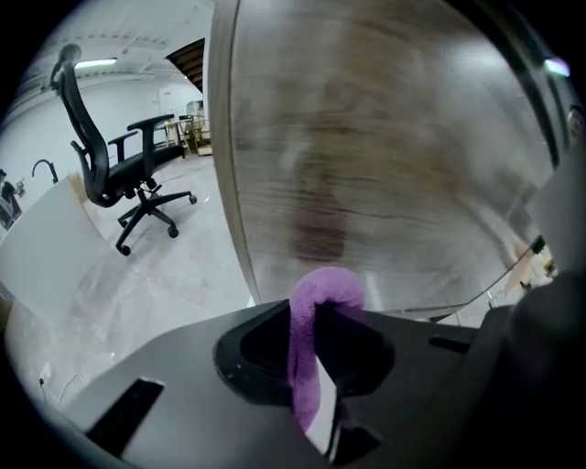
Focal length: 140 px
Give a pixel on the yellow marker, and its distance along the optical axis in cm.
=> yellow marker not visible
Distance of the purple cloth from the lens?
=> 9.2cm
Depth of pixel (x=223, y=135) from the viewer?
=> 8.7cm
